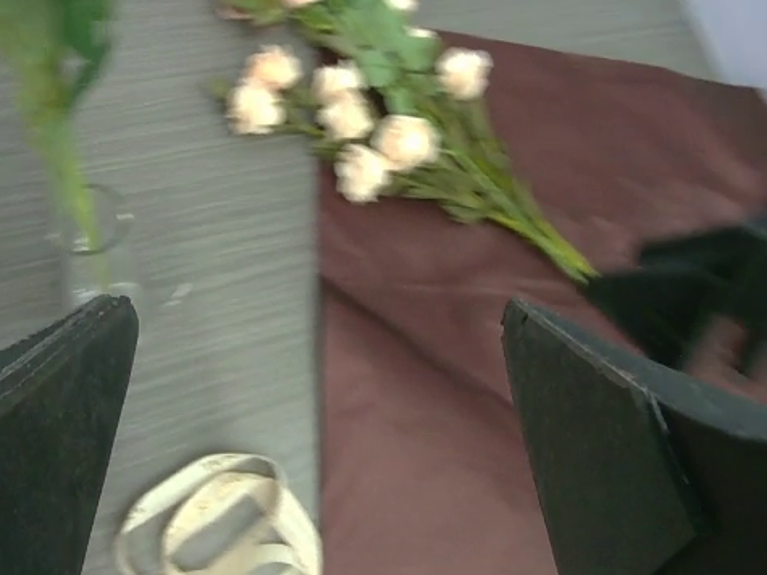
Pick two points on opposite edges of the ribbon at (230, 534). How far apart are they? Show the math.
Actual size ≈ 14.1 cm
Edge pixels: (117, 534), (317, 534)
Apparent size = 317 - 117 = 200 px
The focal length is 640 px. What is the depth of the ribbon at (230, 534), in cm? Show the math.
Depth = focal length * actual size / apparent size = 640 * 14.1 / 200 = 45.1 cm
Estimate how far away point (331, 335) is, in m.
0.515
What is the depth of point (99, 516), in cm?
43.3
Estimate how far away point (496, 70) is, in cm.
65.5
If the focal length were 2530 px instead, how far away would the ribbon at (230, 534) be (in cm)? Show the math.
Depth = focal length * actual size / apparent size = 2530 * 14.1 / 200 = 178.4 cm
